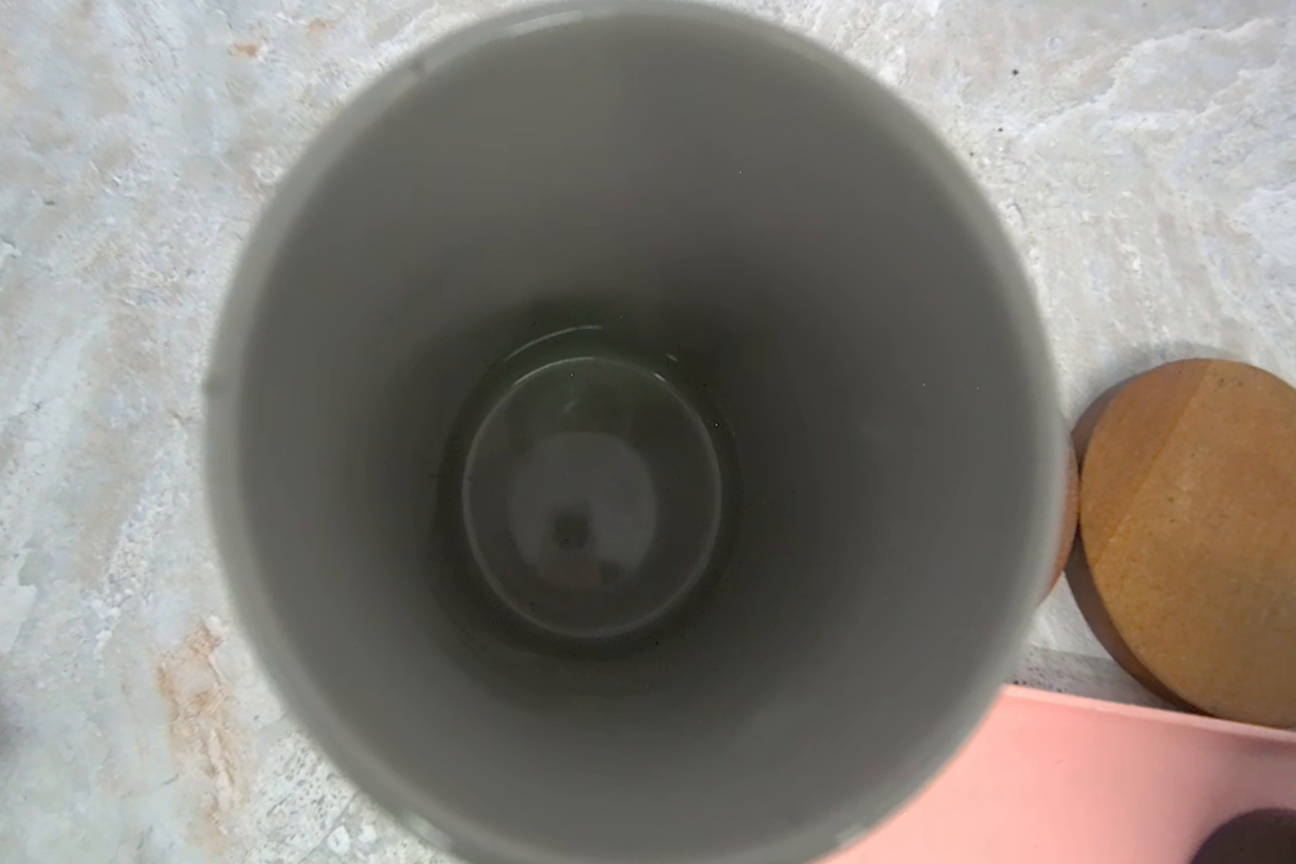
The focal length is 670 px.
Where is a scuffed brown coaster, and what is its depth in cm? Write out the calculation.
Pixel: (1230, 575)
Edges: (1224, 716), (1243, 365)
Span in the image = sqrt((1243 - 1224)^2 + (716 - 365)^2) = 352 px
True span: about 10.7 cm
Distance from the camera = focal length * true span / span in the image = 670 * 10.7 / 352 = 20.4 cm
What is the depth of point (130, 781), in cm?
18.2
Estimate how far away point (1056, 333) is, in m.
0.236
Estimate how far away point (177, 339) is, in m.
0.209
